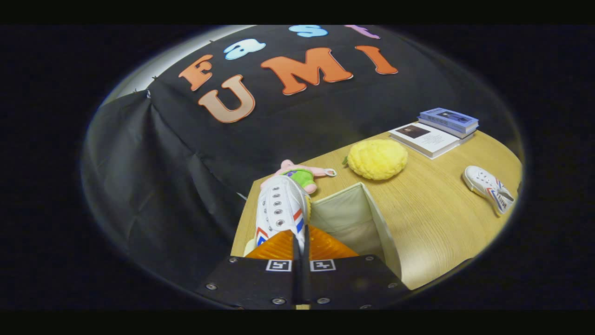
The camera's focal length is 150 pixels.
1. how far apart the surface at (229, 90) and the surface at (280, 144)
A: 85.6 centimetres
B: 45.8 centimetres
B
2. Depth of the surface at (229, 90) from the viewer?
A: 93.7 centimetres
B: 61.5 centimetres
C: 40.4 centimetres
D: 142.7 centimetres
B
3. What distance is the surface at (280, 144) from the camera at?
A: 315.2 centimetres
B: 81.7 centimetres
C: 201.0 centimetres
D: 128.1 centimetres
B
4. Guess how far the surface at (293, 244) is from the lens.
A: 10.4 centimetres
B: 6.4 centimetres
A
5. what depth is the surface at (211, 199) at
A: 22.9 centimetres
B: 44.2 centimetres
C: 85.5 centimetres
C
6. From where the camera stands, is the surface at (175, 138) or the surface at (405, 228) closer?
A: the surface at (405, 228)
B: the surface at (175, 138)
A
